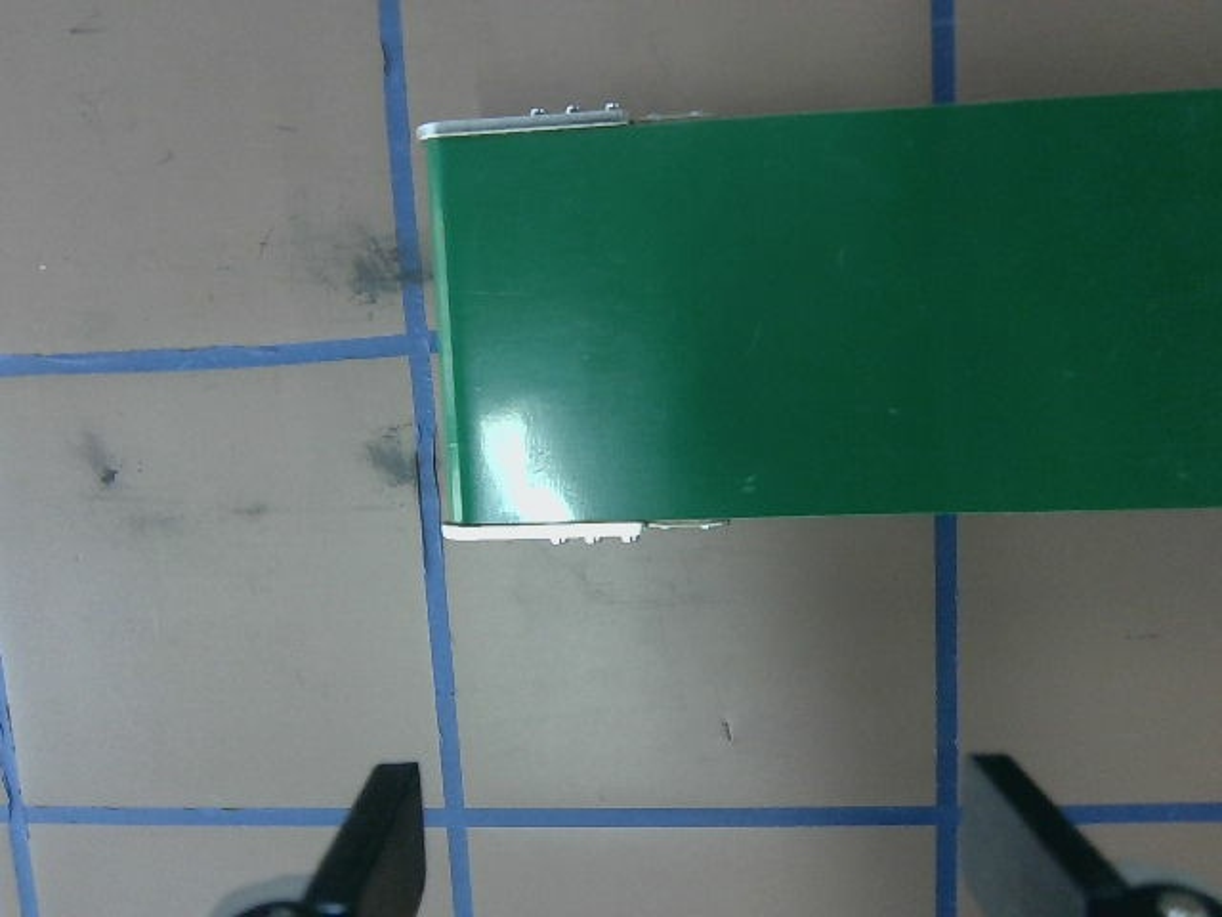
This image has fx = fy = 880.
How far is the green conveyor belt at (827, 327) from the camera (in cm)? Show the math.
Real size ~ 15.0 cm
Edges: (821, 112), (834, 515)
Size in the image = sqrt((834 - 821)**2 + (515 - 112)**2) = 403 px
Depth = focal length * real size / size in the image = 880 * 15.0 / 403 = 32.8 cm
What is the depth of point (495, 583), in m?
0.428
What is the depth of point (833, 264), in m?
0.331
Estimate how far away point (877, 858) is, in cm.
42.8
